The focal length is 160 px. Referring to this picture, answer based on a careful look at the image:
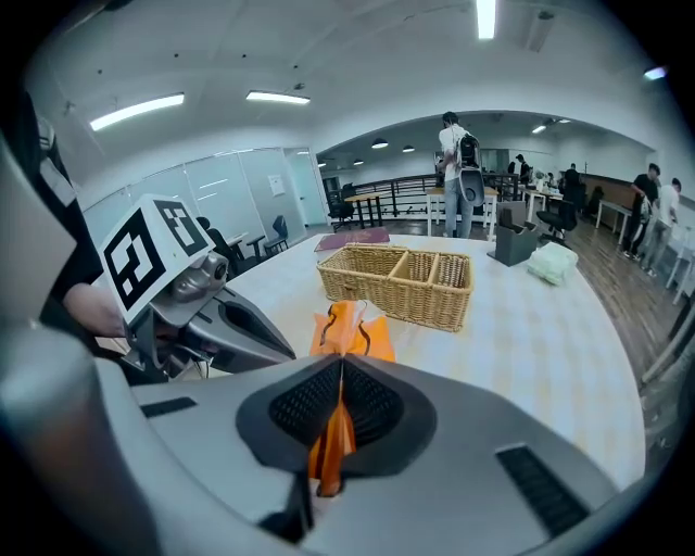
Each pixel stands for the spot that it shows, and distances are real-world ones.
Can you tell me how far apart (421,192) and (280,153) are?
3.241 m

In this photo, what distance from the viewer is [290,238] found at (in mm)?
3506

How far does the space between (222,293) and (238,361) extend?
2.86 inches

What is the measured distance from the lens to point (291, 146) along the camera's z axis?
3095 millimetres

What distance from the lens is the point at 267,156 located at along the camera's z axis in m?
2.742

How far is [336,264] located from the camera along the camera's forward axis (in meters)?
0.415

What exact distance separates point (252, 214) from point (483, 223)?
434.8 cm

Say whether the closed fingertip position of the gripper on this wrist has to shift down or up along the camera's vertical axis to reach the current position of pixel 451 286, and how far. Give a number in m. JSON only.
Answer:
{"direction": "up", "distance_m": 0.030}

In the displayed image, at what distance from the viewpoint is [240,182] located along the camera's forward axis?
244.3 centimetres

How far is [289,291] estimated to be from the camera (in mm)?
470

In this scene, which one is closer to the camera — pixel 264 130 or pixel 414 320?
pixel 414 320

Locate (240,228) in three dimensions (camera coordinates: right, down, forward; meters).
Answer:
(-1.909, -0.848, 2.610)

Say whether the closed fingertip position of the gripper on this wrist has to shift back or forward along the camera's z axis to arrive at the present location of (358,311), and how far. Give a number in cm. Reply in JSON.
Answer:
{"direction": "forward", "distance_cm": 2.7}

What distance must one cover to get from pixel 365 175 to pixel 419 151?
1.608 metres

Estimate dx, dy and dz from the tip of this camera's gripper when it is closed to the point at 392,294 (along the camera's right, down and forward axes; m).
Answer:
(0.087, -0.019, 0.168)

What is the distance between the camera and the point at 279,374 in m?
0.072

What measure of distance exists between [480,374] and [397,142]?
16.031ft

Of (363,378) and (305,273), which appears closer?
(363,378)

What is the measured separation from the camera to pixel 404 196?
3374 mm

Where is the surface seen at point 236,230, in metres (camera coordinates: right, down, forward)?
(-1.956, -0.796, 2.550)

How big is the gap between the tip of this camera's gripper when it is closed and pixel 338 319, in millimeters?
31

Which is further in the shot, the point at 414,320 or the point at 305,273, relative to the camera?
the point at 305,273

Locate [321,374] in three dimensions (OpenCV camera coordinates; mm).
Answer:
(-14, 57, 85)

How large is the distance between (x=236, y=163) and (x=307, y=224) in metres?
2.154

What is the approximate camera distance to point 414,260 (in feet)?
1.131

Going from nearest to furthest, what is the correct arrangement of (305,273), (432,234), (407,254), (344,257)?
(407,254), (344,257), (305,273), (432,234)

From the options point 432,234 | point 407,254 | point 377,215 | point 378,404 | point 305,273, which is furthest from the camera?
point 377,215
